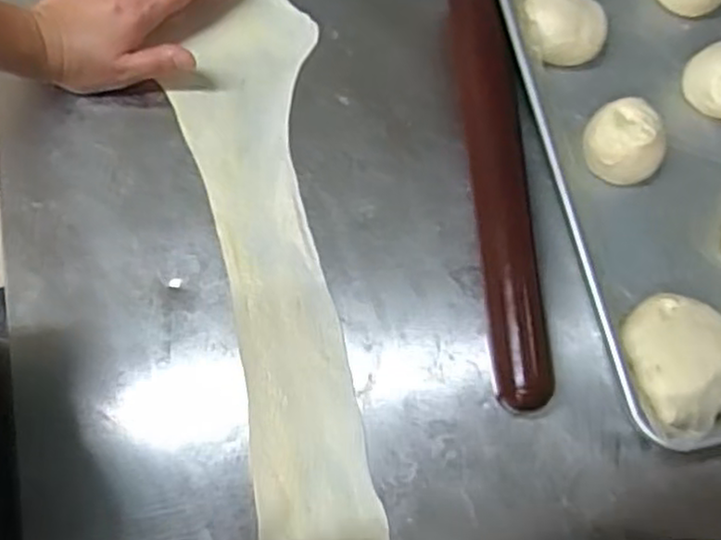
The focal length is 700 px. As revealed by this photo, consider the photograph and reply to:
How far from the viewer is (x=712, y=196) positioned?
0.538 m

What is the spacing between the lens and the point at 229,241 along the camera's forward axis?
0.501 m

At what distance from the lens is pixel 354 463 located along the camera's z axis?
458mm

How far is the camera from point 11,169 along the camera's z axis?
0.512m

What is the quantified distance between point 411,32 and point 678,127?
0.720ft

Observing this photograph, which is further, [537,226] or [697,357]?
[537,226]

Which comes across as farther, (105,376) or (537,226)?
(537,226)

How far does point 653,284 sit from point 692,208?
0.228 feet

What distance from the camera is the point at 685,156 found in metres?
0.548

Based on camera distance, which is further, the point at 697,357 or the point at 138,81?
the point at 138,81

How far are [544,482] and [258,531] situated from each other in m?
0.191

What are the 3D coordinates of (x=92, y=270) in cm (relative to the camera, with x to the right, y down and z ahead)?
(-18.8, 0.1, 49.0)

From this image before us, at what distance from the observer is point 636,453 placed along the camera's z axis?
473mm

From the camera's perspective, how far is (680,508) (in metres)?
0.468

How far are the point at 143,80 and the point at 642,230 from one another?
383 millimetres

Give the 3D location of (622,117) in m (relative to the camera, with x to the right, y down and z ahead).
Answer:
(0.183, -0.106, 0.507)

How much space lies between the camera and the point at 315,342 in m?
0.482

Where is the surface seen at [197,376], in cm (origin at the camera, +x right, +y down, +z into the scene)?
(-11.1, 7.3, 47.3)

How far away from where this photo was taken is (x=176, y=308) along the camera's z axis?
19.14 inches

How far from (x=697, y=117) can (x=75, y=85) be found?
46.8 cm

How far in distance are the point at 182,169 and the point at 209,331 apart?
0.411ft
